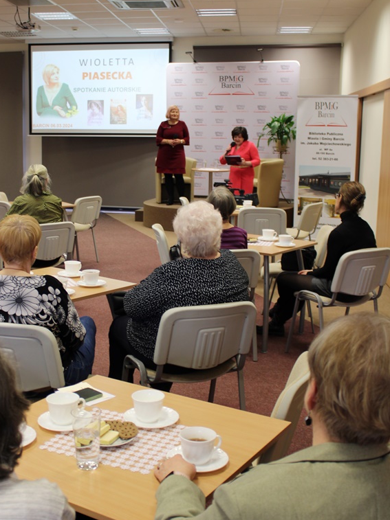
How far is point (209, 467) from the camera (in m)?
1.612
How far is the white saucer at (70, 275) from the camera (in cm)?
381.2
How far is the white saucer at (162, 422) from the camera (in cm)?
186.3
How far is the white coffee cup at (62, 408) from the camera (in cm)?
183.0
